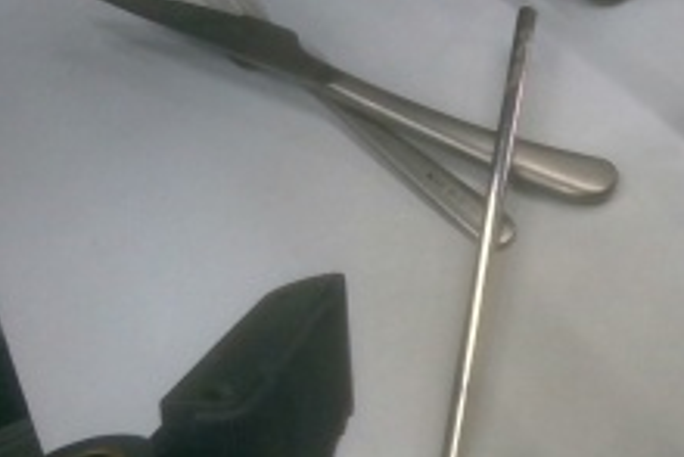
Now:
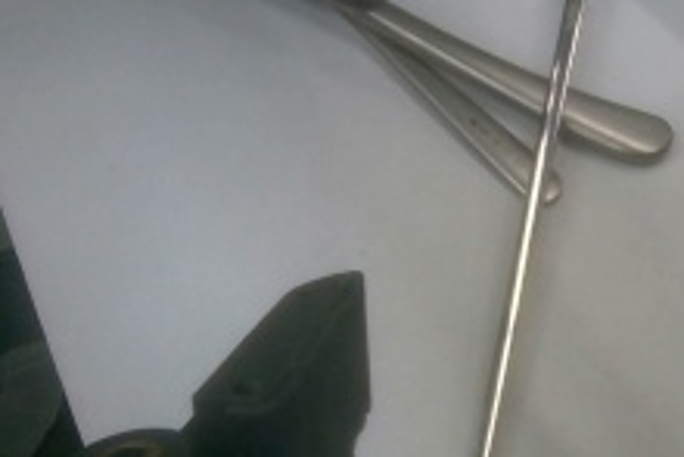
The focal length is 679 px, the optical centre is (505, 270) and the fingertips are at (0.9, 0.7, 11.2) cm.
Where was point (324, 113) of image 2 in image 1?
[291, 179]
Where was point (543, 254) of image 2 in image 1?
[499, 293]
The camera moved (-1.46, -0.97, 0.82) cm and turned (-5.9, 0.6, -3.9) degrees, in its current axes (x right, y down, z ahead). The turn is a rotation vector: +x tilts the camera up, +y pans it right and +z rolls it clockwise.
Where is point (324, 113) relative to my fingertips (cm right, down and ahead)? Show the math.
Match in image 1: (291, 179)
Lens distortion: small
Without the rotation = (291, 179) rotated by (5.9, -0.6, 3.9) degrees = (288, 91)
Shift in x = 288 - 324 = -36 px
Pixels from centre = 288 - 505 = -217 px
Depth = (focal length * move right - pixels from centre * move ahead) / shift = (679 * (-1.46) - (-217) * 0.82) / (-36) = (-991.34 - (-177.94)) / (-36) = -813.4 / (-36) = 22.6 cm
Right of the camera = (x - centre x) * depth / focal length = (324 - 505) * 22.6 / 679 = -6.0 cm
Down from the camera = (y - centre y) * depth / focal length = (113 - 270) * 22.6 / 679 = -5.2 cm
Offset = (right, down, depth) - fingertips = (-6.0, -5.2, 22.6) - (0.9, 0.7, 11.2) = (-6.9, -5.9, 11.4) cm
Would closing now pinch that exact spot? no
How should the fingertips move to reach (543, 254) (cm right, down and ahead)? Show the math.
Match in image 1: (499, 293)
Lens distortion: small
Without the rotation = (499, 293) rotated by (5.9, -0.6, 3.9) degrees = (493, 222)
Shift in x = 493 - 543 = -50 px
Pixels from centre = 493 - 505 = -12 px
Depth = (focal length * move right - pixels from centre * move ahead) / shift = (679 * (-1.46) - (-12) * 0.82) / (-50) = (-991.34 - (-9.84)) / (-50) = -981.5 / (-50) = 19.6 cm
Right of the camera = (x - centre x) * depth / focal length = (543 - 505) * 19.6 / 679 = 1.1 cm
Down from the camera = (y - centre y) * depth / focal length = (254 - 270) * 19.6 / 679 = -0.5 cm
Offset = (right, down, depth) - fingertips = (1.1, -0.5, 19.6) - (0.9, 0.7, 11.2) = (0.2, -1.2, 8.4) cm
Would closing now pinch that exact spot? no
